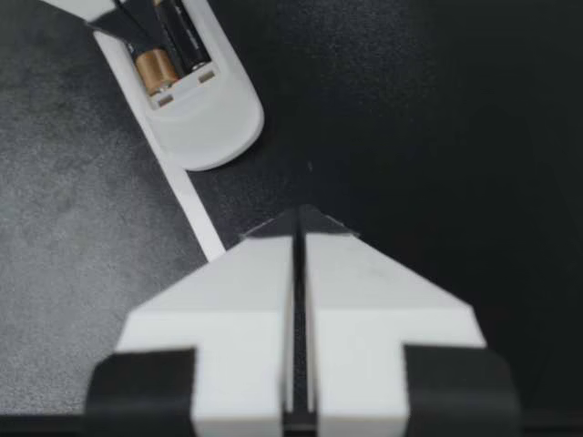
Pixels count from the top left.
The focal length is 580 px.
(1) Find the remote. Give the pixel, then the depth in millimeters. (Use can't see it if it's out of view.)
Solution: 205,119, 237 mm
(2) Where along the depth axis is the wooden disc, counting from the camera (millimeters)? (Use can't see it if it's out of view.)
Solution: can't see it
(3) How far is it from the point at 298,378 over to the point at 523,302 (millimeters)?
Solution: 97 mm
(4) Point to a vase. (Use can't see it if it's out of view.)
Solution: can't see it
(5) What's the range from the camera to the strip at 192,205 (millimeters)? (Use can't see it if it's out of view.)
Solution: It's about 260 mm away.
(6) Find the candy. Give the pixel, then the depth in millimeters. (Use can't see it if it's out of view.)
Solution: can't see it
